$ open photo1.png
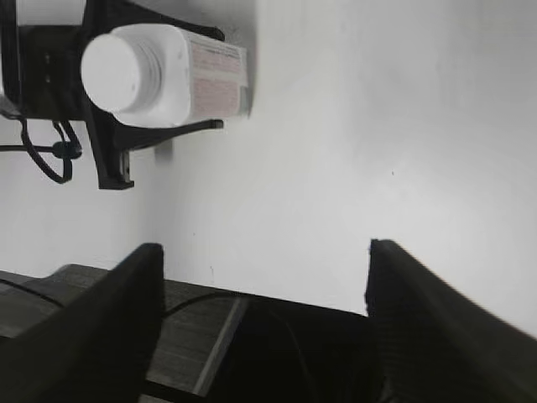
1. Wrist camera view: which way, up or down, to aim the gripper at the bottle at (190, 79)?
up
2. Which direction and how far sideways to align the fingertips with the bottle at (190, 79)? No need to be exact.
left 4 cm
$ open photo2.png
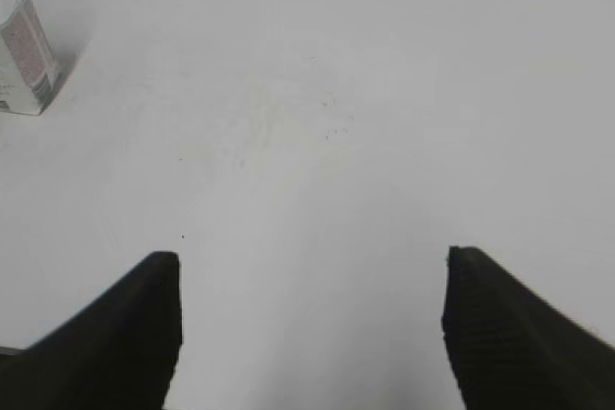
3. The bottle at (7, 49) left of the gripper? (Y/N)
Y
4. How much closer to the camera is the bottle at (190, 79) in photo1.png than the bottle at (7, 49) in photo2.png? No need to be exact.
13 cm
